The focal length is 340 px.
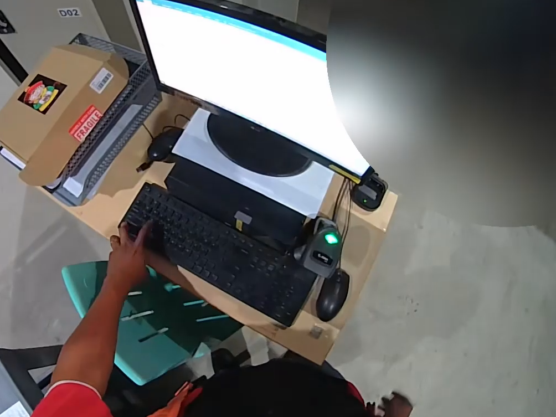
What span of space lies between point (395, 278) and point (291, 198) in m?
1.015

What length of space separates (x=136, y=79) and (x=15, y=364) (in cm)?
78.6

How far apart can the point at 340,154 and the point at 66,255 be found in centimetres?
141.6

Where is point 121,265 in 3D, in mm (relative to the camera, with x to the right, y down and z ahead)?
(-283, 107, 571)

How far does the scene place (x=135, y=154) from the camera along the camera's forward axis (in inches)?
30.16

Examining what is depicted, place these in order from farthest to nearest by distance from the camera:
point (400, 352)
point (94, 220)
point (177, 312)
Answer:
point (400, 352), point (177, 312), point (94, 220)

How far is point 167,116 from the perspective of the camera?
0.817 meters

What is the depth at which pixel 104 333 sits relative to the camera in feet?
1.438

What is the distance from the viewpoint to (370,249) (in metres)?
0.787

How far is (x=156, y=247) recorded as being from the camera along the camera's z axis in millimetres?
693

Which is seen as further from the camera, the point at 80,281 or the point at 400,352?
the point at 400,352

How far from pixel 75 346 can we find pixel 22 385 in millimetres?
442

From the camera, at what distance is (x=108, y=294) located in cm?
50.3

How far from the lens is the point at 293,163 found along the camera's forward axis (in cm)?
72.0

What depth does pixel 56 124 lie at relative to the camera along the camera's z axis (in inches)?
21.45

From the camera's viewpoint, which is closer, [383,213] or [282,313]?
[282,313]

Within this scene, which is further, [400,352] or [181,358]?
[400,352]

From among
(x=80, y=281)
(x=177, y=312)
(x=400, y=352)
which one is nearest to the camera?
(x=80, y=281)

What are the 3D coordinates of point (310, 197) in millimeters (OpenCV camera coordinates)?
(67, -22, 698)

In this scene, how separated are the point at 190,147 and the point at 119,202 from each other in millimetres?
213

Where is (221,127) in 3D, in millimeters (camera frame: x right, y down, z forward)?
(-118, -173, 709)

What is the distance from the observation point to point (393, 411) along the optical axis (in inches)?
24.71

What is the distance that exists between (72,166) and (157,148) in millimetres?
210
